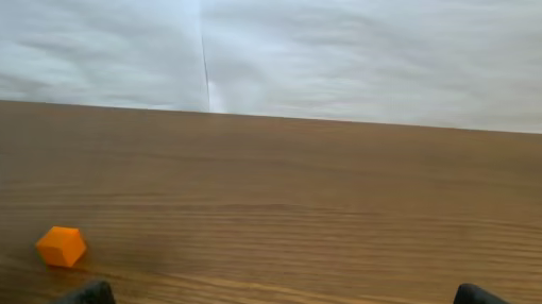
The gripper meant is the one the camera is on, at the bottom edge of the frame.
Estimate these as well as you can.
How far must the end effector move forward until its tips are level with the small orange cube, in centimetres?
~18.1cm
